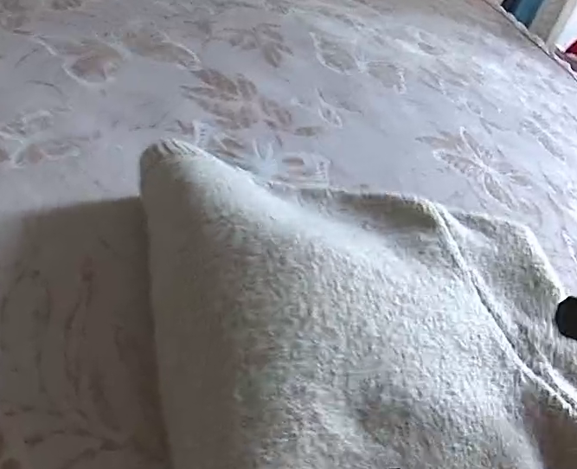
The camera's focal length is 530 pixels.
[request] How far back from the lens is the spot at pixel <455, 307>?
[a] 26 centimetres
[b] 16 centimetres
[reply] [a]
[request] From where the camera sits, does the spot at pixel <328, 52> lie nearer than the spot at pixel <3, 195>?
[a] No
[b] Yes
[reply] [a]
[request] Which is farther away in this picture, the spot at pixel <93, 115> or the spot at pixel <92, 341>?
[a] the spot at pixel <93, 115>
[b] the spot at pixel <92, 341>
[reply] [a]
